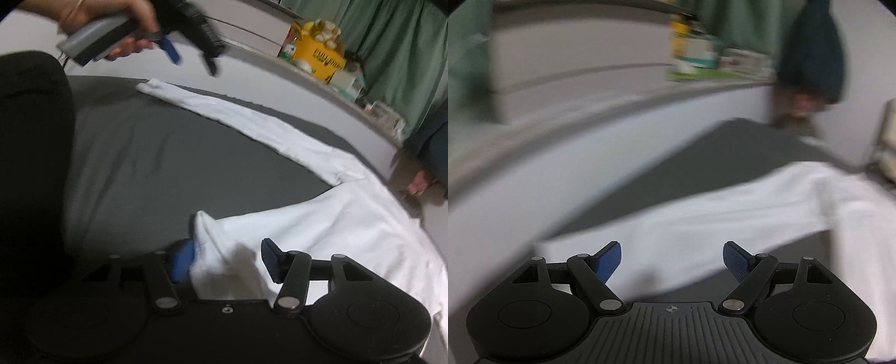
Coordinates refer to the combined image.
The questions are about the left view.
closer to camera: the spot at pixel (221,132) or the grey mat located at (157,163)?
the grey mat located at (157,163)
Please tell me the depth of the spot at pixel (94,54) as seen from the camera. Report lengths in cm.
15.2 centimeters
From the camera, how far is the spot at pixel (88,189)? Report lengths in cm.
16.1 centimeters
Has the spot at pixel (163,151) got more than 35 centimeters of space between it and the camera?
nope
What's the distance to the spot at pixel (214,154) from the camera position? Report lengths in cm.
27.5 centimeters
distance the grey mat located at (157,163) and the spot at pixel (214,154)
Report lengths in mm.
84 millimeters
